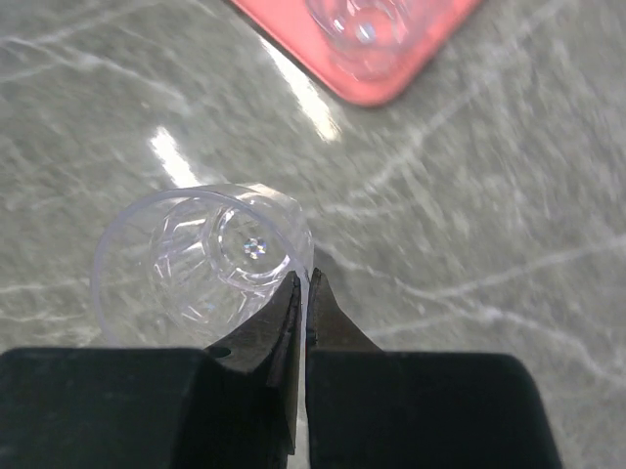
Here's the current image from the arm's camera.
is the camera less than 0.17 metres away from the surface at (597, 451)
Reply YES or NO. NO.
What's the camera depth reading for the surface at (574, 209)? 0.296 metres.
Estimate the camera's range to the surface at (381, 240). 0.308 metres.
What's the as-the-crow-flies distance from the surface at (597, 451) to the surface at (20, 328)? 0.505 metres.
